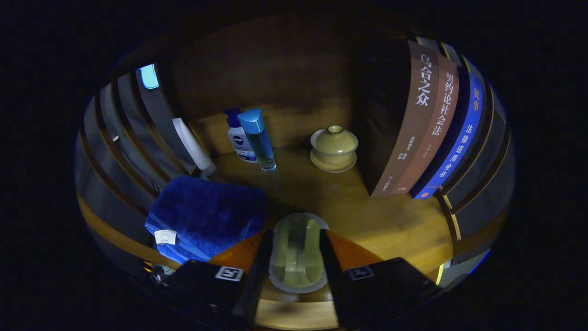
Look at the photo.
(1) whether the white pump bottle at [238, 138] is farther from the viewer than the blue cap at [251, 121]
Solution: yes
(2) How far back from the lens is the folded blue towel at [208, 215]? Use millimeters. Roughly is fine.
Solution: approx. 173 mm
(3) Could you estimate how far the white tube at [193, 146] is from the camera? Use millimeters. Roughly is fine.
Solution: approx. 260 mm
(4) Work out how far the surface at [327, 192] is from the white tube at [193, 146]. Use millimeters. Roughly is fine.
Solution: approx. 281 mm
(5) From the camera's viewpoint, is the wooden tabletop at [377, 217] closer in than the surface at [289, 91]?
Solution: yes
